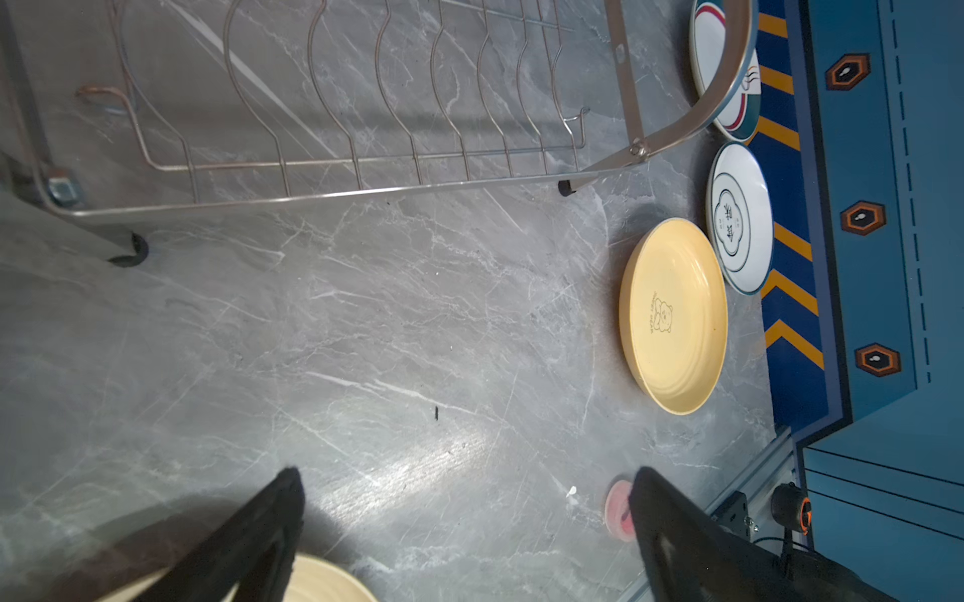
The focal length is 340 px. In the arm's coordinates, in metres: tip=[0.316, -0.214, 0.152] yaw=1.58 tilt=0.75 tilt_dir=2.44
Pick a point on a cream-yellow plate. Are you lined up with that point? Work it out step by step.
Cream-yellow plate: at (319, 582)
Going straight down, the gripper lands at: (351, 398)
Gap right in the picture: about -0.018 m
Gap up in the picture: about -0.090 m
Picture right, in the arm's axes = (cos(yaw), sin(yaw)) = (cos(1.58), sin(1.58)) = (-0.009, 1.000)
Picture up, in the arm's axes = (-sin(yaw), cos(yaw)) = (-1.000, -0.009)
Move = gap right * picture right + gap up * picture up = -0.018 * (-0.009, 1.000) + (-0.090) * (-1.000, -0.009) = (0.090, -0.017) m
Goal = tip + move = (0.316, -0.214) + (0.090, -0.017) = (0.406, -0.231) m
Distance to move = sqrt(0.090^2 + (-0.017)^2) = 0.092 m
Lined up (within 0.02 m)? 0.092 >= 0.02, so no
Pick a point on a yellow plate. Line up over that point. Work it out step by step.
Yellow plate: at (674, 291)
Going straight down, the gripper lands at: (351, 398)
Gap right in the picture: about 0.377 m
Gap up in the picture: about 0.080 m
Picture right, in the arm's axes = (cos(yaw), sin(yaw)) = (cos(1.58), sin(1.58)) = (-0.009, 1.000)
Picture up, in the arm's axes = (-sin(yaw), cos(yaw)) = (-1.000, -0.009)
Move = gap right * picture right + gap up * picture up = 0.377 * (-0.009, 1.000) + 0.080 * (-1.000, -0.009) = (-0.083, 0.376) m
Goal = tip + move = (0.316, -0.214) + (-0.083, 0.376) = (0.233, 0.162) m
Distance to move = sqrt((-0.083)^2 + 0.376^2) = 0.385 m
Lined up before the move (within 0.02 m)? 0.385 >= 0.02, so no
